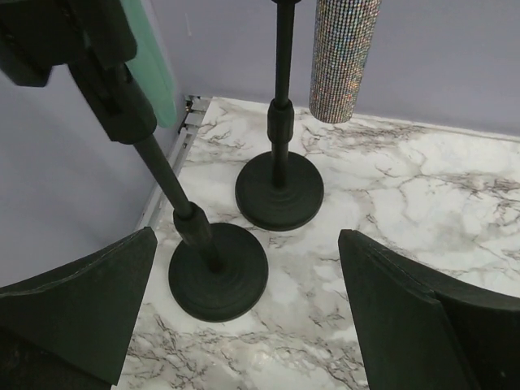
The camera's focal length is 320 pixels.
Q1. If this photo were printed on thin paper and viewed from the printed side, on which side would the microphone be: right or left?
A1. Right.

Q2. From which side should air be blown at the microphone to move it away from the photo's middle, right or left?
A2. Left.

